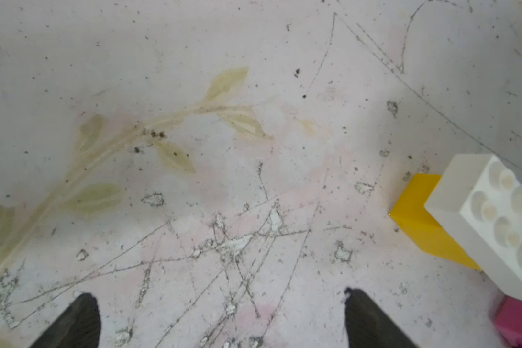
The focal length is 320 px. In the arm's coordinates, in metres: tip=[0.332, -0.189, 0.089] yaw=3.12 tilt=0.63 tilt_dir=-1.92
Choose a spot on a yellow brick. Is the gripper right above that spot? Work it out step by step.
Yellow brick: pixel (408, 214)
Where the gripper would land: (190, 252)
Offset right in the image ~ 0.122 m
Offset up in the image ~ 0.016 m
Image right, in the arm's axes = (cos(yaw), sin(yaw)) = (cos(3.12), sin(3.12)) = (-1.000, 0.022)
Image up, in the arm's axes = (-sin(yaw), cos(yaw)) = (-0.022, -1.000)
Move = offset right * image right + offset up * image up = 0.122 * (-1.000, 0.022) + 0.016 * (-0.022, -1.000) = (-0.122, -0.013) m
Target = tip + move = (0.332, -0.189) + (-0.122, -0.013) = (0.210, -0.202) m
Length of the move = sqrt((-0.122)**2 + (-0.013)**2) = 0.123 m
Lined up (within 0.02 m)? 0.123 >= 0.02, so no
